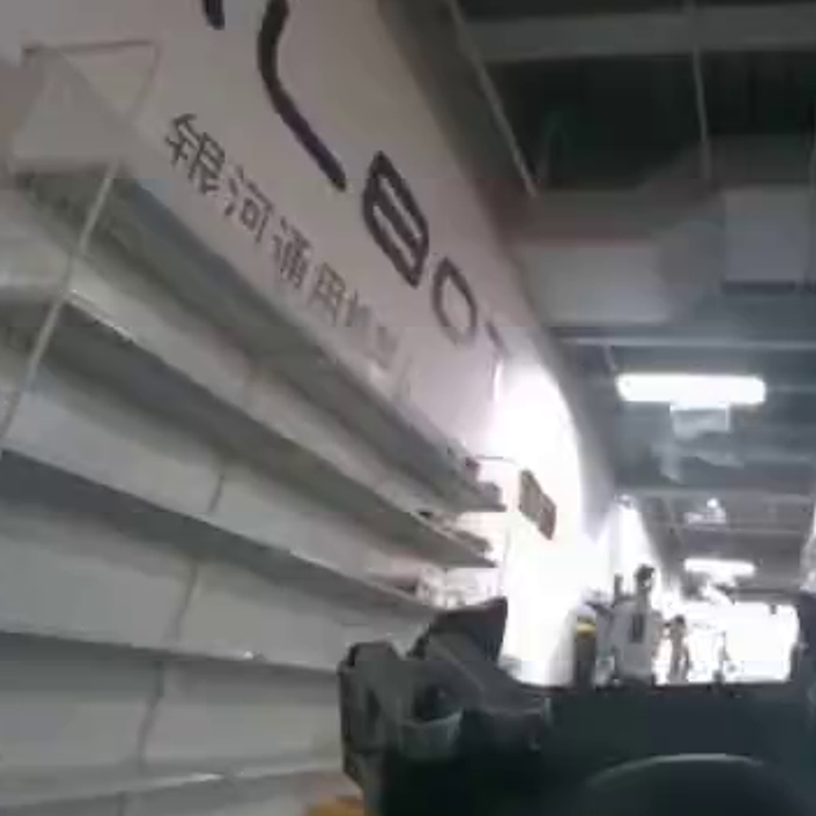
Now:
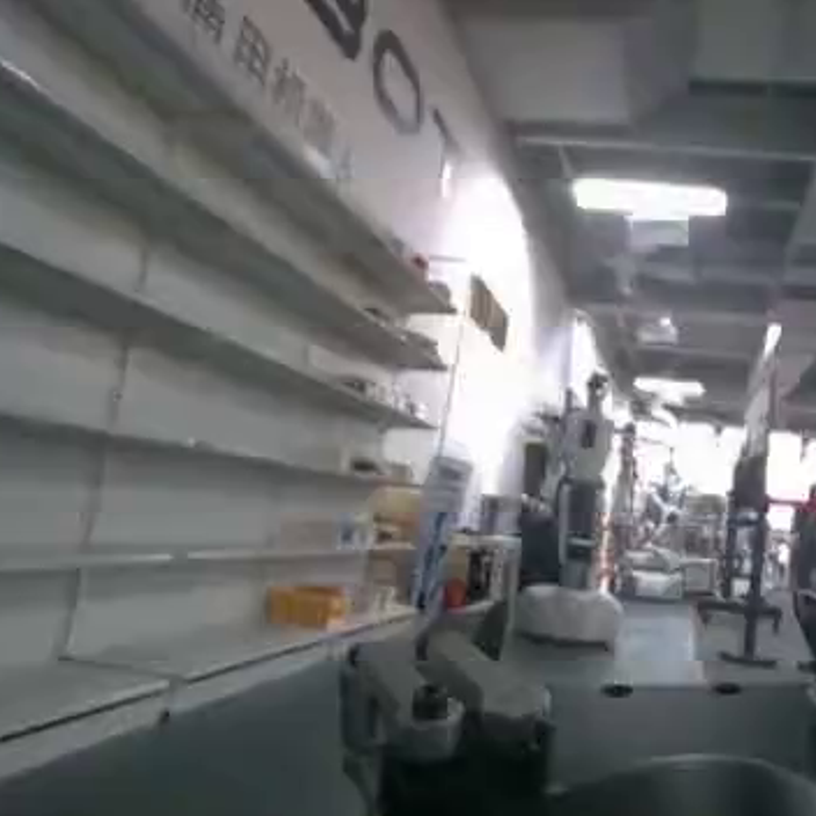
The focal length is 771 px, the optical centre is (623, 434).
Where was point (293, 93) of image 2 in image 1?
[361, 320]
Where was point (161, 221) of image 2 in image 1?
[237, 446]
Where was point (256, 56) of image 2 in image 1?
[332, 294]
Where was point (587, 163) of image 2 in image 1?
[630, 359]
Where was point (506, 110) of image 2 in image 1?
[553, 317]
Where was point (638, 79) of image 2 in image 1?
[675, 286]
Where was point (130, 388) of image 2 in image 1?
[196, 603]
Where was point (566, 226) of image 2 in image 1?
[612, 417]
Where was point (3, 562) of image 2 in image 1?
[58, 790]
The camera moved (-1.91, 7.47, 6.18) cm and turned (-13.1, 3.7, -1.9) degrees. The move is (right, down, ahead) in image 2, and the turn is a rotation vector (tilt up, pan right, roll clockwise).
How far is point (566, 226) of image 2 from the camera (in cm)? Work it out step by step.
Match in image 1: (612, 417)
Lens distortion: small
With the camera's turn undone = (612, 417) rotated by (13.1, -3.7, 1.9) degrees = (564, 235)
Disparity in y = 235 - 226 = 9 px, too small to triangulate
Depth by eye ≈ 745.4 cm
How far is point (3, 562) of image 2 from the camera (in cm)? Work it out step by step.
Match in image 1: (58, 790)
Lens distortion: too large to triangulate
Depth by eye ≈ 170.5 cm
